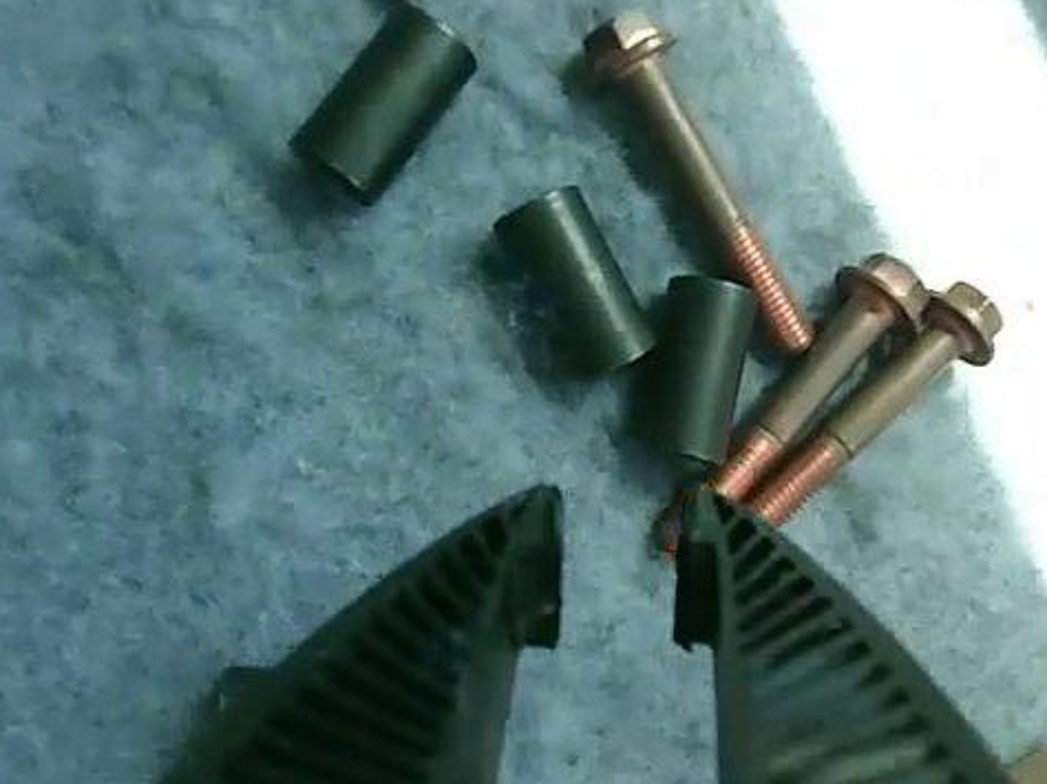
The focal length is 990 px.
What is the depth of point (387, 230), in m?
0.183
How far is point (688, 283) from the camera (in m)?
0.187
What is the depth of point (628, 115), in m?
0.200
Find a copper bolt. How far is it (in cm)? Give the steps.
Location: (961, 319)
Opposite edges: (812, 496), (986, 299)
Span in the image = sqrt((986 - 812)^2 + (496 - 299)^2) = 263 px
Real span: about 5.4 cm
Distance = focal length * real span / span in the image = 990 * 5.4 / 263 = 20.3 cm
